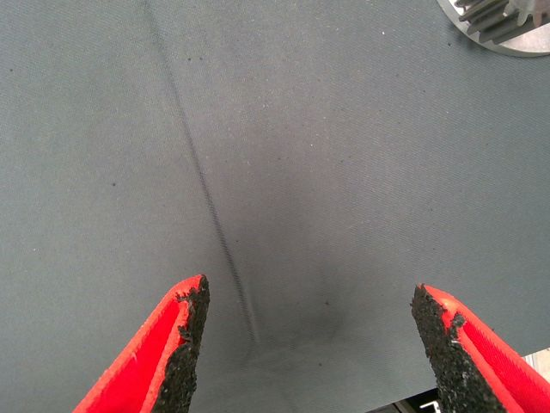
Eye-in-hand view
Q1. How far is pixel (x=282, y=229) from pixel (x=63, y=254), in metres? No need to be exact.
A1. Just about 0.11 m.

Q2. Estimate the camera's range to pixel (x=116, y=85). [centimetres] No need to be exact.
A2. That's 16 cm.

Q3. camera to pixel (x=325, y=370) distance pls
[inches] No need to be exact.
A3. It's roughly 8 in from the lens.

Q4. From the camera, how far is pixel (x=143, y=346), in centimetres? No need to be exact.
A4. It's about 7 cm away.

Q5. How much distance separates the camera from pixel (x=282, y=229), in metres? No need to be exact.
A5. I'd say 0.18 m.

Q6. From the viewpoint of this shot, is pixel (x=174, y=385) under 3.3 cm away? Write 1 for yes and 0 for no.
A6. 0

